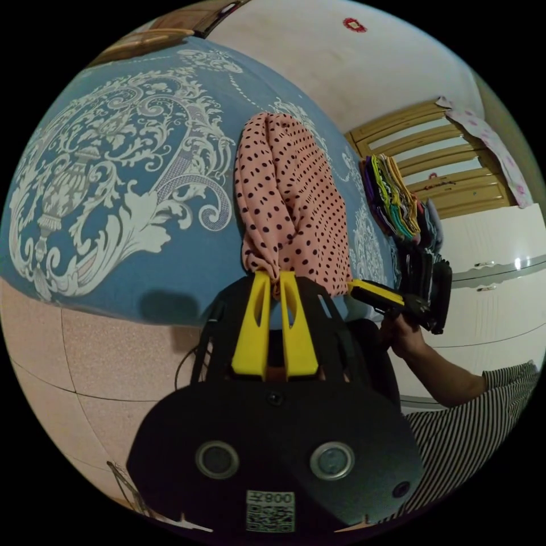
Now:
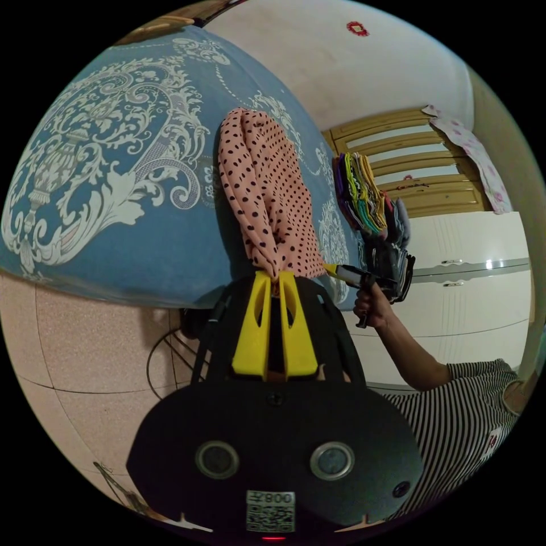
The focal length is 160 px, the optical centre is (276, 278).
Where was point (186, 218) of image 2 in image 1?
[218, 240]
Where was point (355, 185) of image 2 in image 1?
[386, 188]
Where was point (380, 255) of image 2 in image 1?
[415, 261]
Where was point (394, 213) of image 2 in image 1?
[425, 215]
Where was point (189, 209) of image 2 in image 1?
[221, 230]
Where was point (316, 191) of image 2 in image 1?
[348, 199]
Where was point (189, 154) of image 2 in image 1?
[216, 168]
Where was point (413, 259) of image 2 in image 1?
[447, 263]
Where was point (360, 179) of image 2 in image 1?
[390, 182]
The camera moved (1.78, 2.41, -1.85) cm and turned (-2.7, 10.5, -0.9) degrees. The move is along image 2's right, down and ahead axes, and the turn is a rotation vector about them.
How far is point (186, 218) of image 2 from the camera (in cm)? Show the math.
In image 1: (218, 240)
Lens distortion: too large to triangulate
Depth ≈ 18.1 cm
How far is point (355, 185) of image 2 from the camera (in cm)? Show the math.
In image 1: (386, 188)
Lens distortion: too large to triangulate
Depth ≈ 72.8 cm
